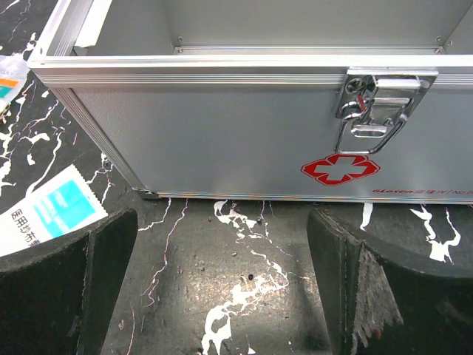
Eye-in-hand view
Operator: how far ahead along the gripper direction is the medicine kit seen at (221, 140)
Robot: 0.8 inches.
